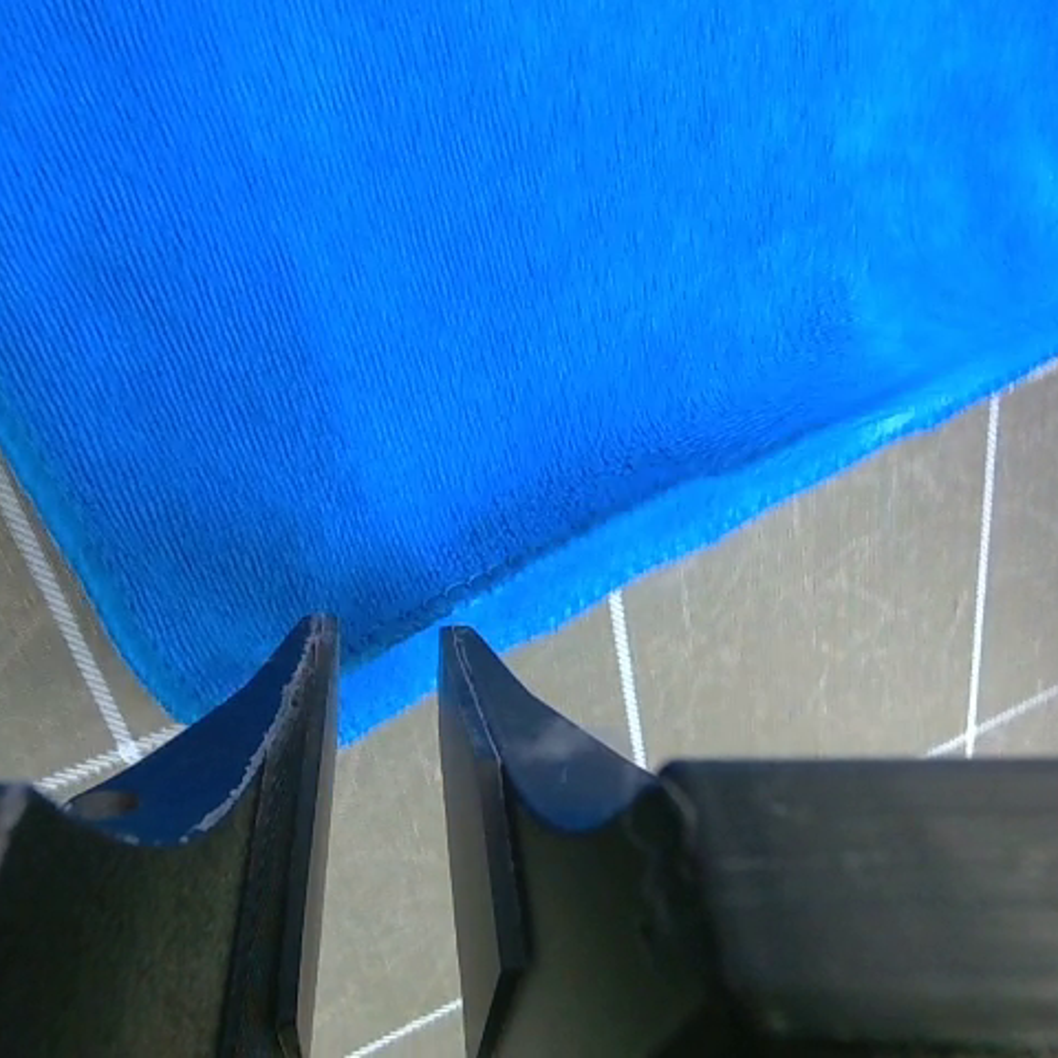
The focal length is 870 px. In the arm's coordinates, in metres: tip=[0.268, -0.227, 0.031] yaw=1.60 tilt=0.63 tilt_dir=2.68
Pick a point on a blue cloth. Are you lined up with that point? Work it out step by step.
Blue cloth: at (395, 318)
Going straight down, the gripper lands at: (360, 606)
Gap right in the image: about 0.007 m
Gap up in the image: about 0.053 m
Image right, in the arm's axes = (cos(yaw), sin(yaw)) = (cos(1.60), sin(1.60)) = (-0.029, 1.000)
Image up, in the arm's axes = (-sin(yaw), cos(yaw)) = (-1.000, -0.029)
Move = gap right * image right + gap up * image up = 0.007 * (-0.029, 1.000) + 0.053 * (-1.000, -0.029) = (-0.053, 0.005) m
Target = tip + move = (0.268, -0.227) + (-0.053, 0.005) = (0.215, -0.222) m
Length of the move = sqrt((-0.053)^2 + 0.005^2) = 0.053 m
Lined up (within 0.02 m)? 0.053 >= 0.02, so no
